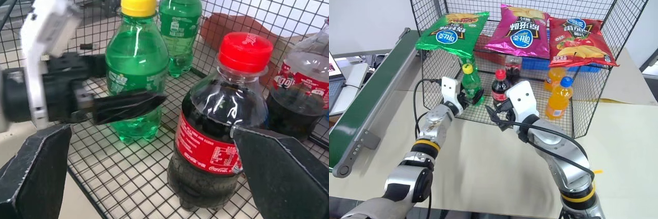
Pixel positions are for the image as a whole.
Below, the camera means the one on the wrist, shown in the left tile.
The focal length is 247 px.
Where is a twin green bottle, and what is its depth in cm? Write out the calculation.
Pixel: (180, 14)
Edges: (160, 19), (199, 19)
Apparent span = 199 - 160 = 39 px
Real span ≈ 6.1 cm
Depth = focal length · real span / apparent span = 247 · 6.1 / 39 = 38.6 cm
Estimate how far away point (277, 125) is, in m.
0.274
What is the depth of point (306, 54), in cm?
23.6
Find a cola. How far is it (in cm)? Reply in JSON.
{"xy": [214, 126], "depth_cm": 17.1}
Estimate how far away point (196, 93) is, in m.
0.187
